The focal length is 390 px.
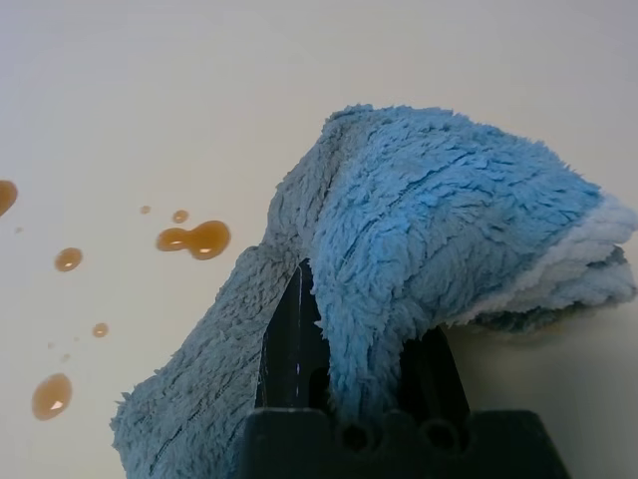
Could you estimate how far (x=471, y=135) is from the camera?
85 millimetres

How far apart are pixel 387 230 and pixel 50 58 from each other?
0.262m

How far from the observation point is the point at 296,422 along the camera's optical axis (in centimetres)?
6.0

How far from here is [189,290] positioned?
13.9 centimetres

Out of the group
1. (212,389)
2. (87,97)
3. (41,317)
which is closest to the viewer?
(212,389)

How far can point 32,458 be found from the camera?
120 millimetres

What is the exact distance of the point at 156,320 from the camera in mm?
135

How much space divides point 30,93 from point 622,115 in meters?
0.289

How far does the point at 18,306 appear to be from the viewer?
14.9cm

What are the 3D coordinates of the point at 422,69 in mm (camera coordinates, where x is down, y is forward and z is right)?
(-75, 172, 48)

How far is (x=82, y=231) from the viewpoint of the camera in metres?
0.162

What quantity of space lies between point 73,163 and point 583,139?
21.6 cm

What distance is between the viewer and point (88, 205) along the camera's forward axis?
0.556 feet

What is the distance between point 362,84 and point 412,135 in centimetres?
9.5

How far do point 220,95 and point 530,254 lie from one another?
160 mm

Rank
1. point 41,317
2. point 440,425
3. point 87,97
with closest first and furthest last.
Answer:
point 440,425, point 41,317, point 87,97

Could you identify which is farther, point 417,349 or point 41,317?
point 41,317

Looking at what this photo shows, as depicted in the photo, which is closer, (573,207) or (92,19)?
(573,207)

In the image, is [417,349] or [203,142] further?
[203,142]

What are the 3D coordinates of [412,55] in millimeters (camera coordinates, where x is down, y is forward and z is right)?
(-84, 178, 45)

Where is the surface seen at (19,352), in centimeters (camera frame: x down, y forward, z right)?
(4.1, 13.9, -10.5)

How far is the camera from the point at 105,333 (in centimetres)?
13.6

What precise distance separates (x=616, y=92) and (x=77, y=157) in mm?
232
